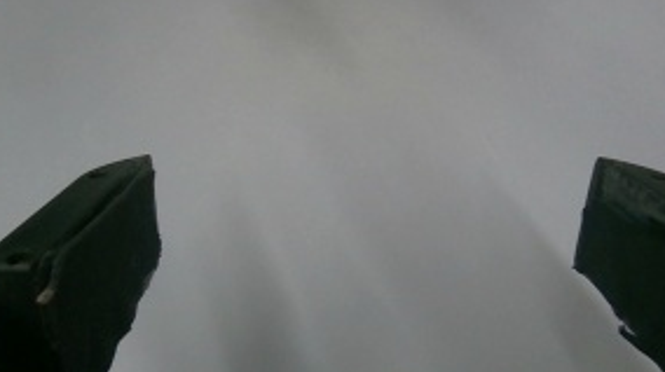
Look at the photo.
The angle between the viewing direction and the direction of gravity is 34 degrees.
